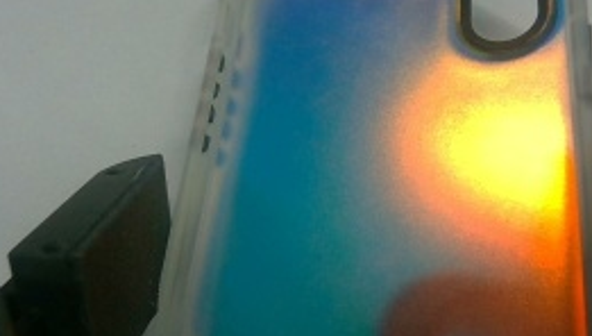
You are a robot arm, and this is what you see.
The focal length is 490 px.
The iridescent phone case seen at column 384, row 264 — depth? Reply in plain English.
The distance between the lens and the iridescent phone case seen at column 384, row 264 is 0.075 metres.

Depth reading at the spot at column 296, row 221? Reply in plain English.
The spot at column 296, row 221 lies at roughly 0.082 metres from the camera.

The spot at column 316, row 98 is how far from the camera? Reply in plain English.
Seen from the camera, the spot at column 316, row 98 lies at a depth of 0.090 metres.

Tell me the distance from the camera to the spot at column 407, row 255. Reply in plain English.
The depth of the spot at column 407, row 255 is 0.075 metres.

